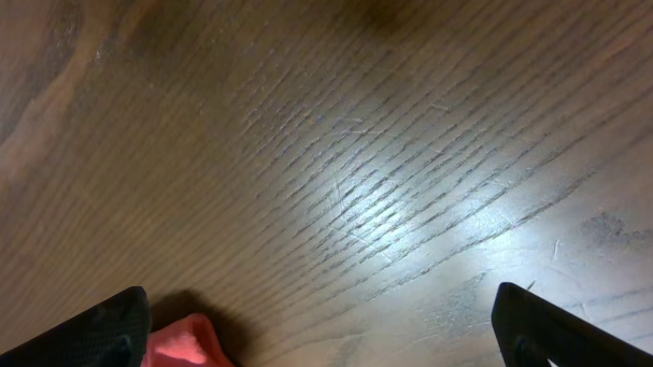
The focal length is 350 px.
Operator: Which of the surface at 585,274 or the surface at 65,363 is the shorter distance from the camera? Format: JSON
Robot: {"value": "surface at 65,363"}
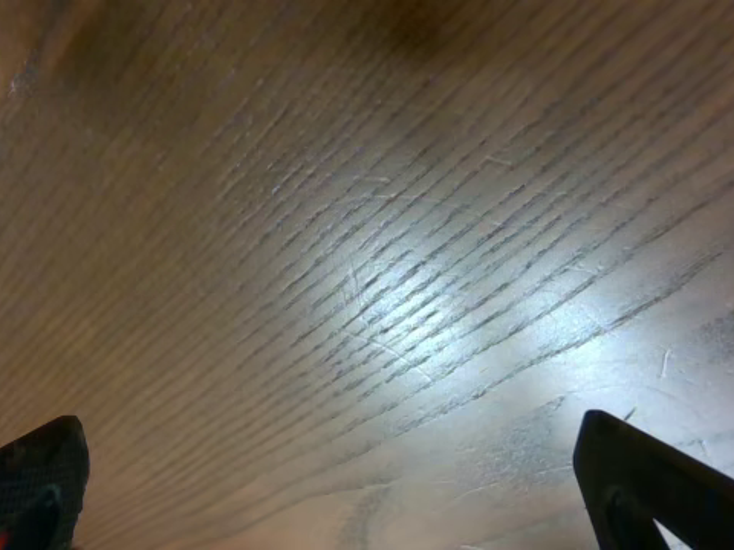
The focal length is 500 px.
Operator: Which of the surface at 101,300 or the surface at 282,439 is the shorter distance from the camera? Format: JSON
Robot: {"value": "surface at 101,300"}
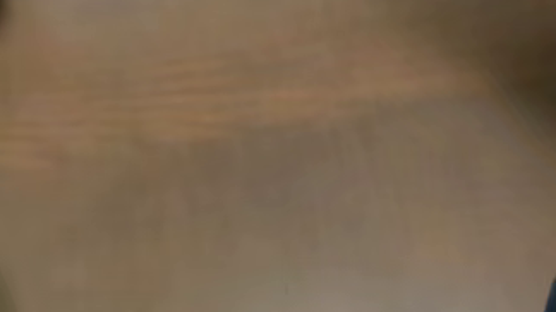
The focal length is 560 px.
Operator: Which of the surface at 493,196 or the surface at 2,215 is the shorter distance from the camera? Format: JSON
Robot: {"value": "surface at 493,196"}
